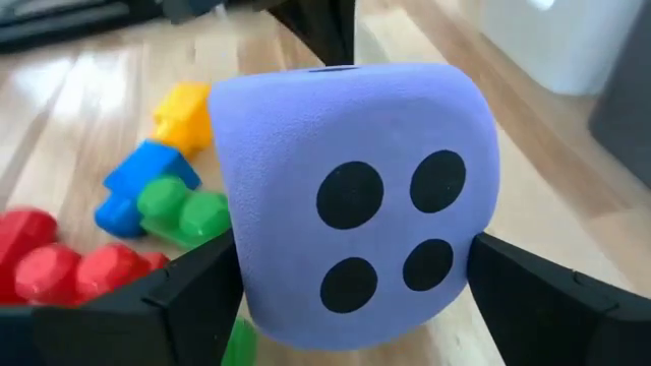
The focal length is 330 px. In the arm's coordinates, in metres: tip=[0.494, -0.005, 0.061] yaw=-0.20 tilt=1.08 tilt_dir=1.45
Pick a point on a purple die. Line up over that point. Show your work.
Purple die: at (358, 145)
Going straight down, the gripper lands at: (358, 241)
Gap right in the picture ≈ 0.003 m
Gap up in the picture ≈ -0.001 m
Picture right, in the arm's axes = (cos(yaw), sin(yaw)) = (cos(-0.20), sin(-0.20)) = (0.980, -0.199)
Picture up, in the arm's axes = (-sin(yaw), cos(yaw)) = (0.199, 0.980)
Move = gap right · picture right + gap up · picture up = 0.003 · (0.980, -0.199) + (-0.001) · (0.199, 0.980) = (0.003, -0.002) m
Goal = tip + move = (0.494, -0.005) + (0.003, -0.002) = (0.497, -0.007) m
Distance to move = √(0.003² + (-0.002)²) = 0.004 m
Lined up already (within 0.02 m)? 0.004 < 0.02, so yes
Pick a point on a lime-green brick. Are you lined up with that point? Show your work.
Lime-green brick: at (186, 218)
Going straight down, the gripper lands at: (358, 241)
Gap right in the picture ≈ -0.084 m
Gap up in the picture ≈ 0.036 m
Picture right, in the arm's axes = (cos(yaw), sin(yaw)) = (cos(-0.20), sin(-0.20)) = (0.980, -0.199)
Picture up, in the arm's axes = (-sin(yaw), cos(yaw)) = (0.199, 0.980)
Move = gap right · picture right + gap up · picture up = -0.084 · (0.980, -0.199) + 0.036 · (0.199, 0.980) = (-0.075, 0.052) m
Goal = tip + move = (0.494, -0.005) + (-0.075, 0.052) = (0.419, 0.047) m
Distance to move = √((-0.075)² + 0.052²) = 0.091 m
Lined up (within 0.02 m)? 0.091 ≥ 0.02, so no
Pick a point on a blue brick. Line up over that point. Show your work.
Blue brick: at (157, 161)
Going straight down, the gripper lands at: (358, 241)
Gap right in the picture ≈ -0.119 m
Gap up in the picture ≈ 0.082 m
Picture right, in the arm's axes = (cos(yaw), sin(yaw)) = (cos(-0.20), sin(-0.20)) = (0.980, -0.199)
Picture up, in the arm's axes = (-sin(yaw), cos(yaw)) = (0.199, 0.980)
Move = gap right · picture right + gap up · picture up = -0.119 · (0.980, -0.199) + 0.082 · (0.199, 0.980) = (-0.100, 0.104) m
Goal = tip + move = (0.494, -0.005) + (-0.100, 0.104) = (0.394, 0.099) m
Distance to move = √((-0.100)² + 0.104²) = 0.144 m
Lined up already (within 0.02 m)? 0.144 ≥ 0.02, so no
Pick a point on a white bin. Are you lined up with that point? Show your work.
White bin: at (561, 36)
Going straight down, the gripper lands at: (358, 241)
Gap right in the picture ≈ 0.135 m
Gap up in the picture ≈ 0.148 m
Picture right, in the arm's axes = (cos(yaw), sin(yaw)) = (cos(-0.20), sin(-0.20)) = (0.980, -0.199)
Picture up, in the arm's axes = (-sin(yaw), cos(yaw)) = (0.199, 0.980)
Move = gap right · picture right + gap up · picture up = 0.135 · (0.980, -0.199) + 0.148 · (0.199, 0.980) = (0.162, 0.118) m
Goal = tip + move = (0.494, -0.005) + (0.162, 0.118) = (0.656, 0.113) m
Distance to move = √(0.162² + 0.118²) = 0.200 m
Lined up (within 0.02 m)? 0.200 ≥ 0.02, so no
